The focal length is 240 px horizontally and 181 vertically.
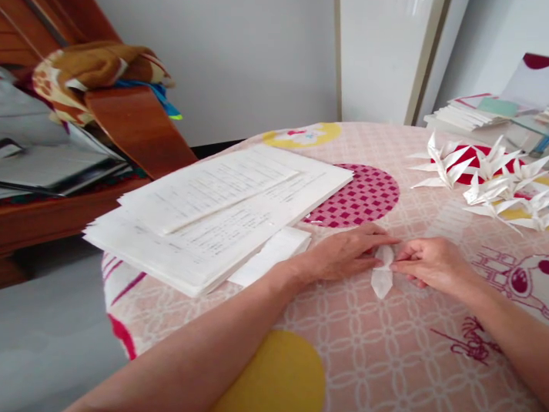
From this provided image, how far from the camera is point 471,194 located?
1.177 ft

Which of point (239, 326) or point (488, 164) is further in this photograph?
point (488, 164)

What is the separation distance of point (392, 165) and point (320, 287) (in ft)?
1.262

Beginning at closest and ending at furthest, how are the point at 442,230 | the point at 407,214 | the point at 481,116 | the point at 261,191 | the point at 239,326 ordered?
the point at 239,326, the point at 442,230, the point at 407,214, the point at 261,191, the point at 481,116

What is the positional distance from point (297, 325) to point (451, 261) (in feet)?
0.667

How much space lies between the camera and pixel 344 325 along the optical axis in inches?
10.02

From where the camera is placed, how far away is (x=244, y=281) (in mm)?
344

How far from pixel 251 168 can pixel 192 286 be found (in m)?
0.313

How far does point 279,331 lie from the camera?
274 millimetres

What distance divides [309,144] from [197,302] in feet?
1.628

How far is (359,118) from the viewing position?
1.460 metres

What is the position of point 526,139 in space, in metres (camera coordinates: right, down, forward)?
(1.025, -0.398, 0.772)

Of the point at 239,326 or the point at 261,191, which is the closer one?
the point at 239,326

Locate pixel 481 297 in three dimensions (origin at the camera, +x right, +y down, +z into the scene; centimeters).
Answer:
(19.9, 12.1, 17.9)

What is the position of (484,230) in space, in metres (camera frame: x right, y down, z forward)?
(0.337, 0.048, 0.310)

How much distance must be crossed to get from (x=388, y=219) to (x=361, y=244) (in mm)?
132

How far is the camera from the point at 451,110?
2.569 ft

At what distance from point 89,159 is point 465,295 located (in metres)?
1.106

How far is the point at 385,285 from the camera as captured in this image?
27.3 cm

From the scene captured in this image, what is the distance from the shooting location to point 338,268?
10.55 inches

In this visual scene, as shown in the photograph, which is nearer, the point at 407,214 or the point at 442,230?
the point at 442,230

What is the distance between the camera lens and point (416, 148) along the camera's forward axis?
1.780 feet

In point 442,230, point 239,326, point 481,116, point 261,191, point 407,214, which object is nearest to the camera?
point 239,326
